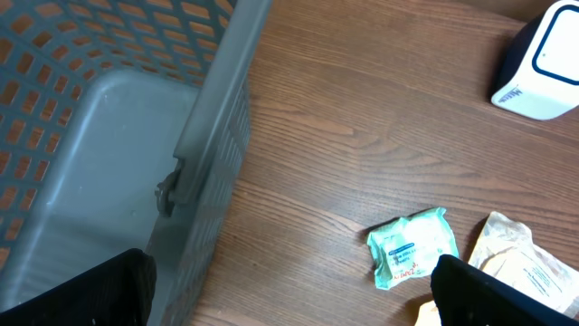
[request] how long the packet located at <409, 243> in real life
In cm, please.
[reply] 10.5 centimeters
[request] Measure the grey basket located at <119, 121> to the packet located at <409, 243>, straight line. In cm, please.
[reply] 41.1 centimeters
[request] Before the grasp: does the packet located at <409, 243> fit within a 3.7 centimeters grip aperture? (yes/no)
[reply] No
